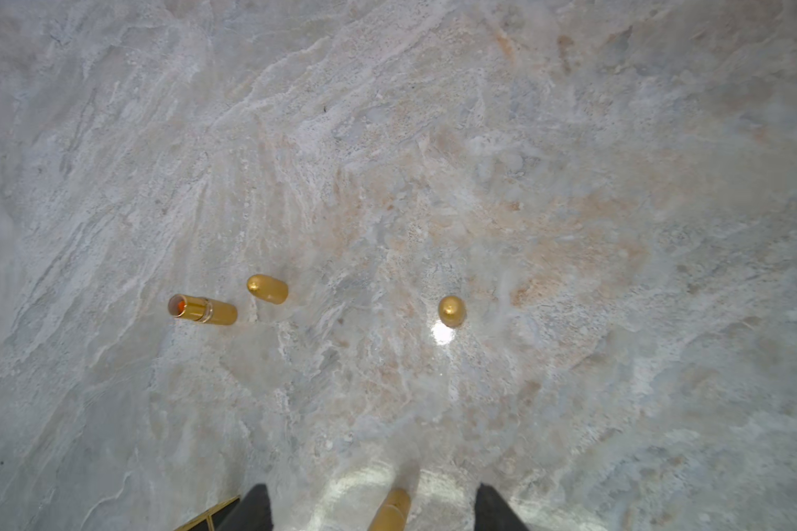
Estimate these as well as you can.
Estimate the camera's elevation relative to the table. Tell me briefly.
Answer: It's 10.6 inches up.
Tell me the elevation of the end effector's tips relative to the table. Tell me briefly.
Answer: The drop is 6.7 inches.
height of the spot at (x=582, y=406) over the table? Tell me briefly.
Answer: Its height is 0.0 inches.
